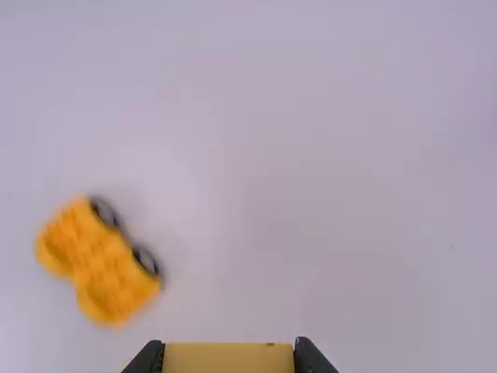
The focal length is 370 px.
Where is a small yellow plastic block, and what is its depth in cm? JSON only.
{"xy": [79, 248], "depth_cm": 27.5}
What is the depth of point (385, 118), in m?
0.279
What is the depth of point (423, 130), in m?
0.277
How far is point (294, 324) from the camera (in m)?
0.289
